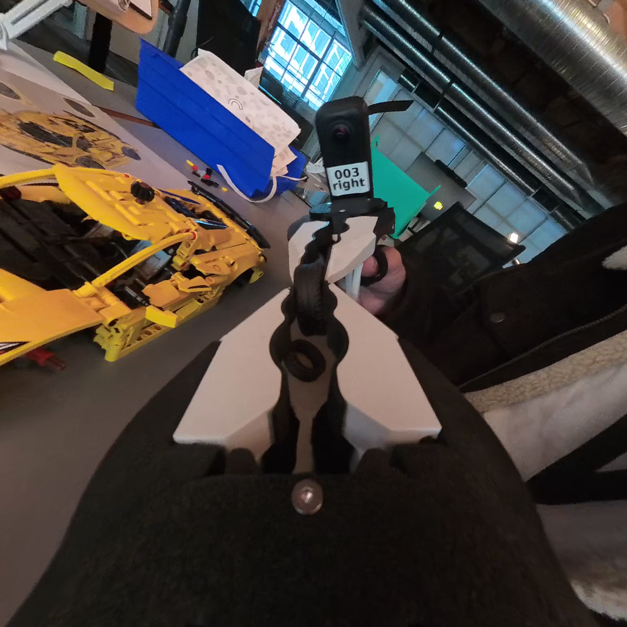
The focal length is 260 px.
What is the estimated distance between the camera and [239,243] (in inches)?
10.13

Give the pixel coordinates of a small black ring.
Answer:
(305, 364)

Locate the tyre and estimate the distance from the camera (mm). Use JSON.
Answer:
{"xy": [308, 305], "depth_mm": 134}

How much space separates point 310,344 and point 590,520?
23.7cm

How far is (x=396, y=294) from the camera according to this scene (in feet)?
1.031

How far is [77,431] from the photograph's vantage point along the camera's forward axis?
0.130 metres

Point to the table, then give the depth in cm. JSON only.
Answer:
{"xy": [102, 424], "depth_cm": 13.8}

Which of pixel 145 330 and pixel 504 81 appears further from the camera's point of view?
pixel 504 81

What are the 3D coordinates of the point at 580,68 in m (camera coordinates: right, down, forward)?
(2.450, -2.246, 2.414)

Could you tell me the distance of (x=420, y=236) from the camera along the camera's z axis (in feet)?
4.477

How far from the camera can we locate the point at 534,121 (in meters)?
4.109

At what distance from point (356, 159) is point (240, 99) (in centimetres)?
47.1

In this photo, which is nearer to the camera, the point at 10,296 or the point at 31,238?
the point at 10,296

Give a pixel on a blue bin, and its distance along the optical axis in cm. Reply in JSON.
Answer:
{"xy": [203, 129], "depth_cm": 47.3}

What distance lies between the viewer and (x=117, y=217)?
0.151m

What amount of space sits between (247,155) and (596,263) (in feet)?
1.649

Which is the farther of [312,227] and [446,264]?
[446,264]

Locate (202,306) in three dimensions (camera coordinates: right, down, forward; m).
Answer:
(-0.093, -0.006, 0.222)

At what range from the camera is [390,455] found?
0.062 metres

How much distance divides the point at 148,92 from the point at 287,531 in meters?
0.670

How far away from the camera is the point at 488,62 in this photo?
4.041 meters

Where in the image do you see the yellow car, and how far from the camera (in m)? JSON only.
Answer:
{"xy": [152, 237], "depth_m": 0.158}
